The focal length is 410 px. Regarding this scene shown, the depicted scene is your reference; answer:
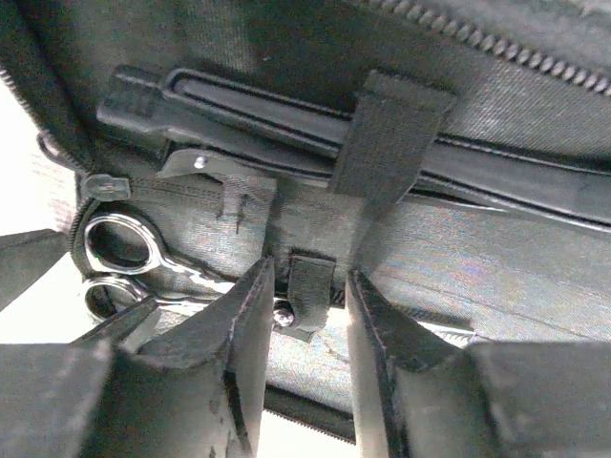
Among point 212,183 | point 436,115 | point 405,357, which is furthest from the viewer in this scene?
point 212,183

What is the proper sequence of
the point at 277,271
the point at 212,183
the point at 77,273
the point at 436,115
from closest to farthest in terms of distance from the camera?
the point at 436,115
the point at 212,183
the point at 277,271
the point at 77,273

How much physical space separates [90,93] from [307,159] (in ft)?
0.202

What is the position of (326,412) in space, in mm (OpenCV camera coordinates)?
(11, 91, 203)

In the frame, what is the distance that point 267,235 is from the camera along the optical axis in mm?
140

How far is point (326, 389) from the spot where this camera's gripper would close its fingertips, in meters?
0.072

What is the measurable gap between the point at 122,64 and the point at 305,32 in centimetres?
4.9

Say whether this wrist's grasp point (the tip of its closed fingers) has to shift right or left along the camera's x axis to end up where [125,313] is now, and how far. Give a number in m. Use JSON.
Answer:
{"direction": "left", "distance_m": 0.063}

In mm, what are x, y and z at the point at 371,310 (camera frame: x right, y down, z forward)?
(16, 20, 101)

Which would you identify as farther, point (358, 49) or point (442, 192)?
point (442, 192)

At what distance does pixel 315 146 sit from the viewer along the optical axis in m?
0.101

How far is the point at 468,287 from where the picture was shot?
14.1 centimetres

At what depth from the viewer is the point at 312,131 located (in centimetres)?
10.0

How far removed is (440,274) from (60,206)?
139 millimetres

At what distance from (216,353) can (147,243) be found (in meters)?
0.085

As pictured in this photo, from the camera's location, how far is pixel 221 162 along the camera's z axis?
109mm

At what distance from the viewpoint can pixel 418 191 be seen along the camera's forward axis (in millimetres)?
114

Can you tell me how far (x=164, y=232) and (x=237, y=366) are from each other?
7.4cm

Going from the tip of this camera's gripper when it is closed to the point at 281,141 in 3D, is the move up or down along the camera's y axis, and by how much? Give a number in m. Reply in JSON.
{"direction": "up", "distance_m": 0.039}

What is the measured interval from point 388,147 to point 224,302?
56 mm

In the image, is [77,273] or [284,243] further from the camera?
[77,273]

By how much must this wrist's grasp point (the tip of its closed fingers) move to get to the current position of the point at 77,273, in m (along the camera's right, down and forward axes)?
(-0.097, 0.001, 0.025)

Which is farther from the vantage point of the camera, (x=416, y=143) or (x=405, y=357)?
(x=416, y=143)

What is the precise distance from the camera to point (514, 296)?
0.140 metres

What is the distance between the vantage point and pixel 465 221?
0.407 feet

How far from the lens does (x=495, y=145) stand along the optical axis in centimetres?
9.6

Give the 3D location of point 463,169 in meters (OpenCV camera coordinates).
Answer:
(0.038, -0.014, 0.098)
